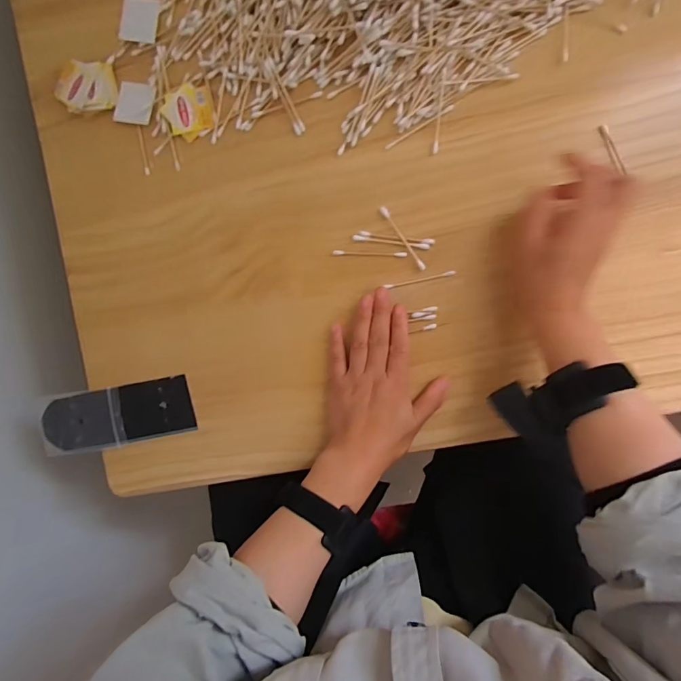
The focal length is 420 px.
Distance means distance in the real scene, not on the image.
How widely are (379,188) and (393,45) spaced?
4.95 inches

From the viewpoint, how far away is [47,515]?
520mm

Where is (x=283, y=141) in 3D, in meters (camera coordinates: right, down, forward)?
(-0.056, -0.196, 0.416)

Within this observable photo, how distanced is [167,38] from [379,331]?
0.362 metres

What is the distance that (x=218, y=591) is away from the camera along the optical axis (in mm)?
286

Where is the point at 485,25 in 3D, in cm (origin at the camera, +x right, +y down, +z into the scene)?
(13.1, -28.4, 38.2)

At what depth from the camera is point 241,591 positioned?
29.0cm

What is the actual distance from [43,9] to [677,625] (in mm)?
757

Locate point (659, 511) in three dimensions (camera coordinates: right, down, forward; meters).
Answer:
(0.187, 0.100, 0.248)

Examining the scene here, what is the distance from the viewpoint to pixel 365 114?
39.9cm

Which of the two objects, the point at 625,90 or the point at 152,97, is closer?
the point at 625,90

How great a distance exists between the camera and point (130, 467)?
0.449 metres

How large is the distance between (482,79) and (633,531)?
0.379 metres

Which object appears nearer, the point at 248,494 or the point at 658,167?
the point at 658,167

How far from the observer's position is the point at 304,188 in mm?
414

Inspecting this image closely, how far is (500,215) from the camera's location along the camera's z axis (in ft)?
1.290

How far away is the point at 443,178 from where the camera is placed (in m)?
0.400

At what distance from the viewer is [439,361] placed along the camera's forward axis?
1.348 feet

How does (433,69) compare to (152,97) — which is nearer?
(433,69)

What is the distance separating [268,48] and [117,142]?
7.08 inches

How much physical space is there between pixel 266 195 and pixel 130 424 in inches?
11.06
